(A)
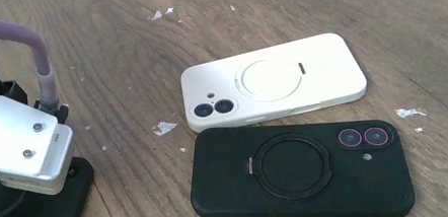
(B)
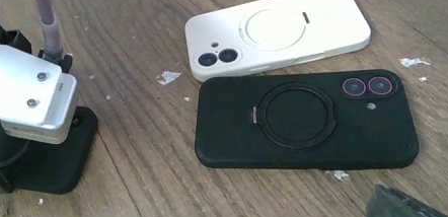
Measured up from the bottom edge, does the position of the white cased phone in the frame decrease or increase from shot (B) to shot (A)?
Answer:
Decrease
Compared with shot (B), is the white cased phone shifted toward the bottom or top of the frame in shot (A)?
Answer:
Bottom
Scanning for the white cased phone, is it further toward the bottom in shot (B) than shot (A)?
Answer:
No
